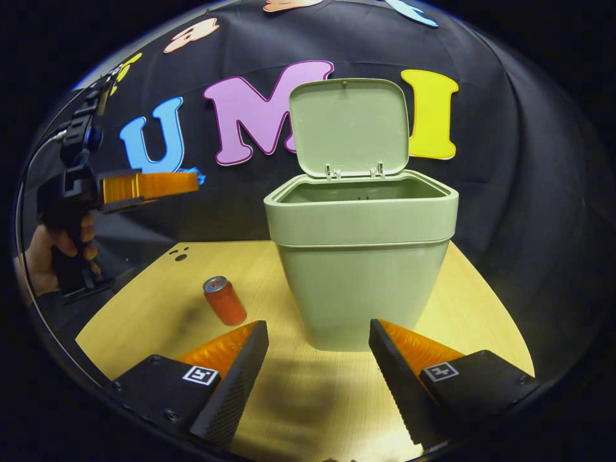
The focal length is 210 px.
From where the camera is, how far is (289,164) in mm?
320

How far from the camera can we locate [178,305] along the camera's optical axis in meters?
0.281

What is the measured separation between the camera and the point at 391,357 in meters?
0.082

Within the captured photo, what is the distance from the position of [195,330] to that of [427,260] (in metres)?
0.297

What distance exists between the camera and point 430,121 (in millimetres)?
233

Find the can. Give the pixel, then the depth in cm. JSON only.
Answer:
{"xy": [224, 300], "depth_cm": 21.0}

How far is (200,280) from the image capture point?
34.4 cm

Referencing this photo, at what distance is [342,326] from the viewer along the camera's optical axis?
0.505 ft

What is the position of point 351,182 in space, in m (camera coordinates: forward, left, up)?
(0.193, -0.043, 0.054)

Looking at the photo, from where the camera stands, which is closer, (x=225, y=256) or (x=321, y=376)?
(x=321, y=376)

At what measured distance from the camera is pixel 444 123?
0.228 metres

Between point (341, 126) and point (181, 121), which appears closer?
point (341, 126)

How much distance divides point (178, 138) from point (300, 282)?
392mm

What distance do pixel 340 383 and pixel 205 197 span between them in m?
0.421

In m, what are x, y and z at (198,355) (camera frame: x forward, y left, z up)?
(0.078, 0.059, -0.074)

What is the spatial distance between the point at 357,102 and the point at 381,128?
0.120ft

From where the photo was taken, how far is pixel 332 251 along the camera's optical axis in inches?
4.39

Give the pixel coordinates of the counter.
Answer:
(315, 398)

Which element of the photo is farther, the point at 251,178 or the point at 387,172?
the point at 251,178
